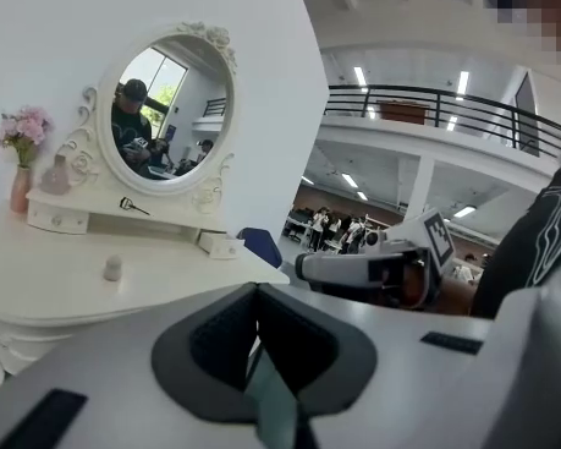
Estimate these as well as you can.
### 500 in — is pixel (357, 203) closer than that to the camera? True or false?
true

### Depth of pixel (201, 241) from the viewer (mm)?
roughly 697 mm

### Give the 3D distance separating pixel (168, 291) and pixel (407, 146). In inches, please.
roughly 128.3 in

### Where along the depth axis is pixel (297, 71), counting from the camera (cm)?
roughly 91.8 cm

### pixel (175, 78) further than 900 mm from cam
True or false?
false

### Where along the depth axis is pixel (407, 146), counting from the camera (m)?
roughly 2.414 m

